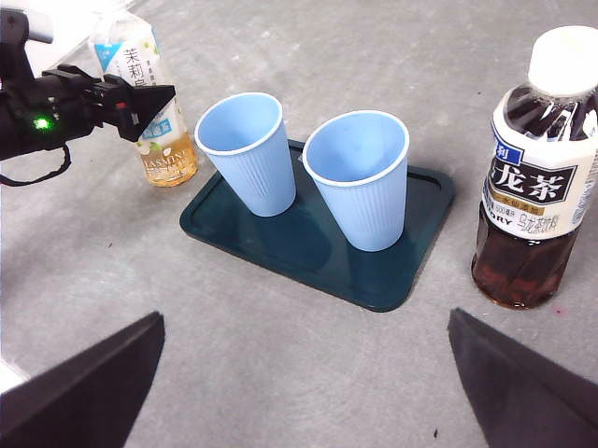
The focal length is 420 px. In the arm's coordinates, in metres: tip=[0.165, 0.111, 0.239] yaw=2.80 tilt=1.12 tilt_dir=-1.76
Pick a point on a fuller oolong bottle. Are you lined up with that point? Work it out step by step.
Fuller oolong bottle: pixel (533, 178)
Spot straight below the gripper: below the picture
Error right in the picture ≈ 0.102 m
Error up in the picture ≈ 0.105 m
Picture right, in the arm's axes = (cos(yaw), sin(yaw)) = (cos(2.80), sin(2.80)) = (-0.942, 0.335)
Picture up, in the arm's axes = (-sin(yaw), cos(yaw)) = (-0.335, -0.942)
Move = error right * picture right + error up * picture up = 0.102 * (-0.942, 0.335) + 0.105 * (-0.335, -0.942) = (-0.131, -0.065) m
Goal = tip + move = (0.165, 0.111) + (-0.131, -0.065) = (0.034, 0.046) m
Distance to move = sqrt((-0.131)^2 + (-0.065)^2) = 0.146 m
Lined up (within 0.02 m)? 0.146 >= 0.02, so no
